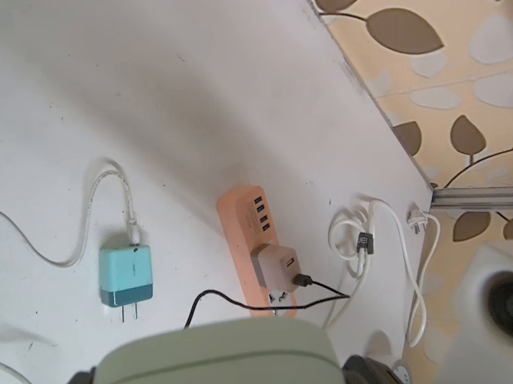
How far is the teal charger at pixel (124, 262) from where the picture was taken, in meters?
0.31 meters
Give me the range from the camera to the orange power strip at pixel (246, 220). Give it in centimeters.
40 centimeters
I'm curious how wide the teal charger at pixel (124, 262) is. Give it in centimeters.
4 centimeters
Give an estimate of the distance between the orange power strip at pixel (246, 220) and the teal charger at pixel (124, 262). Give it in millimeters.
141 millimeters
